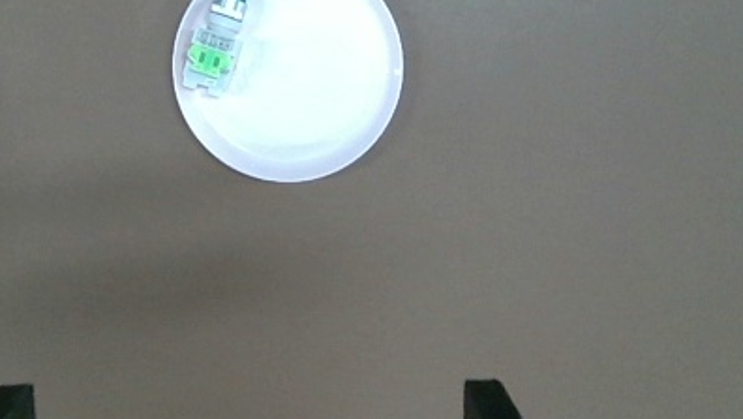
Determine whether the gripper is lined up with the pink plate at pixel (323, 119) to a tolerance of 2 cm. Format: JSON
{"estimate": false}
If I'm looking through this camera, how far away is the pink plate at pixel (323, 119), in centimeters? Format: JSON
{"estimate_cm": 59.3}
